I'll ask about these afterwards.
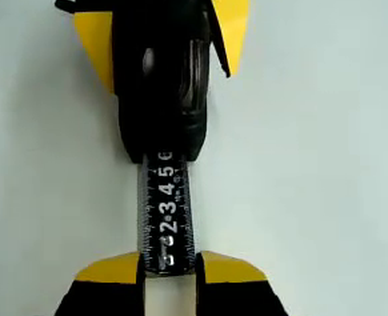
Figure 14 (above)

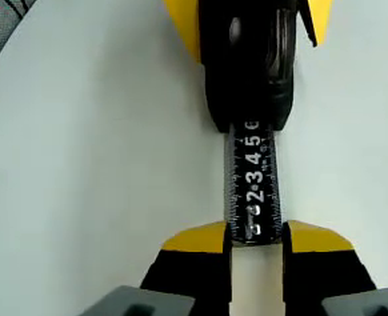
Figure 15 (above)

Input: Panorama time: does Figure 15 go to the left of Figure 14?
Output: Yes.
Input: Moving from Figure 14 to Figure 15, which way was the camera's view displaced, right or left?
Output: Left.
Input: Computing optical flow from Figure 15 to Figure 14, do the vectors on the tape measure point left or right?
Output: Left.
